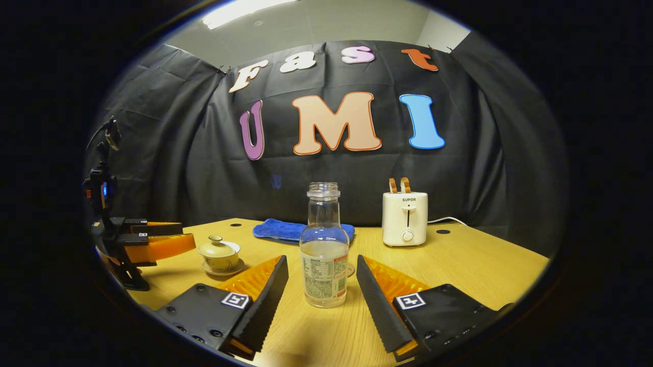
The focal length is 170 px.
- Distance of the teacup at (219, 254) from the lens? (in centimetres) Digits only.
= 23.3
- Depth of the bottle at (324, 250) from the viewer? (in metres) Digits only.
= 0.162
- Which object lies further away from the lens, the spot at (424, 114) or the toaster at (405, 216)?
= spot at (424, 114)
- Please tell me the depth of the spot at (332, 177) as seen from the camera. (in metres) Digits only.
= 0.687
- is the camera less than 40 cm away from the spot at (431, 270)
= Yes
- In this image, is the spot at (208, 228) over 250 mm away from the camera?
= Yes
